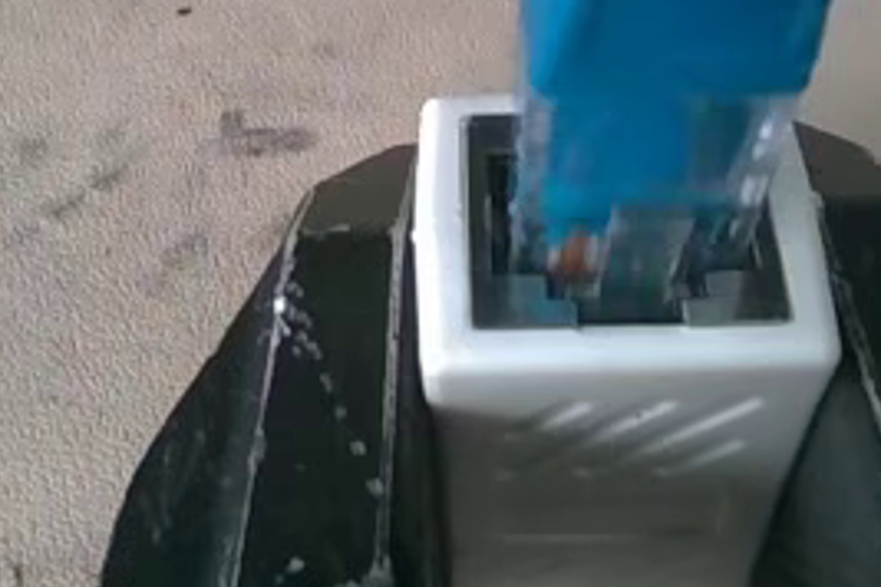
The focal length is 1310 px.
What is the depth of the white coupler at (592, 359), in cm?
7.2
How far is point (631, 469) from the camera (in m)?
0.077
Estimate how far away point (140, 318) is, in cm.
10.5
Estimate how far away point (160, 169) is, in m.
0.114
